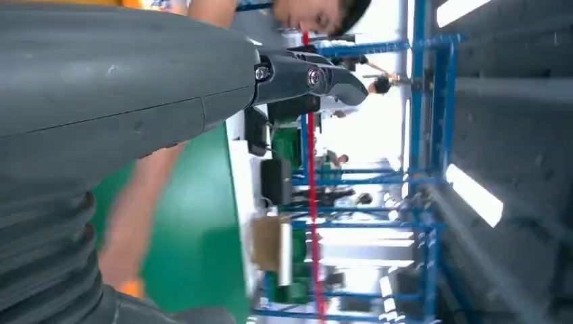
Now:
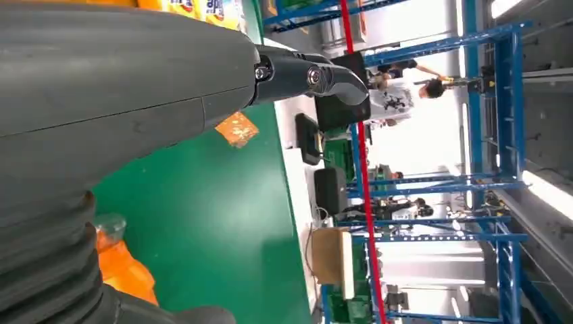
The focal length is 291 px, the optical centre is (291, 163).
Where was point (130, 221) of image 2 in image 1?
hidden
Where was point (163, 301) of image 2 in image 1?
hidden
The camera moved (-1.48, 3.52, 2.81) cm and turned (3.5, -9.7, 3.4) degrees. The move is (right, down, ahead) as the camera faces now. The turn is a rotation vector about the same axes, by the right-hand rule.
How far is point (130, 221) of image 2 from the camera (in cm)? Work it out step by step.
Match in image 1: hidden, so can't triangulate
Estimated depth ~ 38.5 cm
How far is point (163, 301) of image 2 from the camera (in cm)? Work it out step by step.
Match in image 1: hidden, so can't triangulate
Estimated depth ~ 42.6 cm
